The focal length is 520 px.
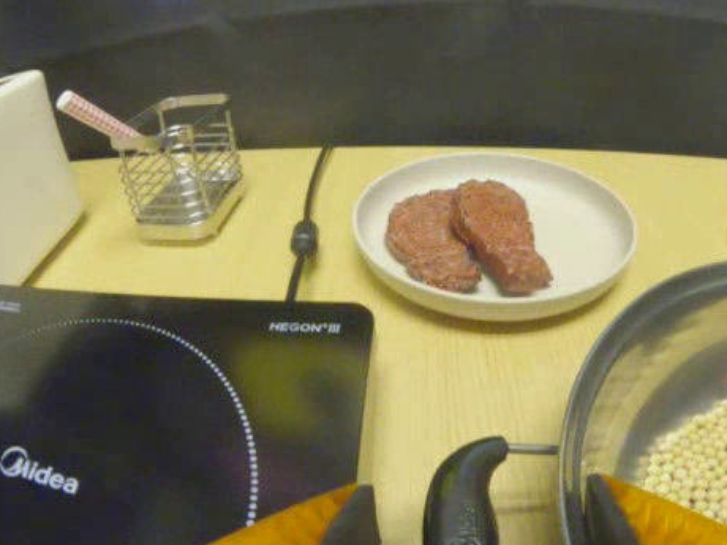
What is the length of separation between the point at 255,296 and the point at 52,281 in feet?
0.686

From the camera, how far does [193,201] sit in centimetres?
41.4

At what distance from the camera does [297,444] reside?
195 mm

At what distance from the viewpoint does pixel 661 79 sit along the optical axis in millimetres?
476

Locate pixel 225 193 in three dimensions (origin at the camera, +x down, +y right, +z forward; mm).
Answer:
(-79, -129, 449)

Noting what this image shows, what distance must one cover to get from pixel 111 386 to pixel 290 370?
94 millimetres

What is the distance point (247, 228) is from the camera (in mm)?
439

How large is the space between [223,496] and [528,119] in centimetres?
53.7

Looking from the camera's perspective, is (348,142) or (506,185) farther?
(348,142)

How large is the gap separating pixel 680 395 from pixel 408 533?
0.505 ft

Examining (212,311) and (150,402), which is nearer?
(150,402)

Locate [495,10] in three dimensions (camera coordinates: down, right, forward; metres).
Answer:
(-0.323, 0.127, 0.466)

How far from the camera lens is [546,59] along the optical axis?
1.617 feet

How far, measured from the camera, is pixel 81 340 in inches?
9.93

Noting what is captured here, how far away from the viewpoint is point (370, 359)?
0.770 ft

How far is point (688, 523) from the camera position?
98 millimetres

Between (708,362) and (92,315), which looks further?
(92,315)

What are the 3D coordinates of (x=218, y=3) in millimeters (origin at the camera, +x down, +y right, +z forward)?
(-333, -183, 483)

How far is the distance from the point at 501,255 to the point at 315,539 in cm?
26.2

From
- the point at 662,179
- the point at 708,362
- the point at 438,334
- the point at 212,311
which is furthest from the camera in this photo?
the point at 662,179

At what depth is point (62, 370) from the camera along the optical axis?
0.234 meters

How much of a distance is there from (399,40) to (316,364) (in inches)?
17.15

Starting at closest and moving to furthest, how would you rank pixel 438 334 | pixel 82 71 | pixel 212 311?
1. pixel 212 311
2. pixel 438 334
3. pixel 82 71
